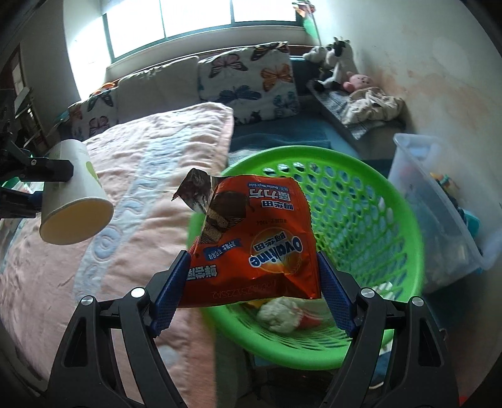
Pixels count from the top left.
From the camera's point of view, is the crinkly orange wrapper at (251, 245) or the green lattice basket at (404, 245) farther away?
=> green lattice basket
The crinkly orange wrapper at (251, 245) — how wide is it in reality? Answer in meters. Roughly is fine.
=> 0.07
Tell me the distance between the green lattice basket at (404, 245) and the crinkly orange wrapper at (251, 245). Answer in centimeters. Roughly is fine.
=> 21
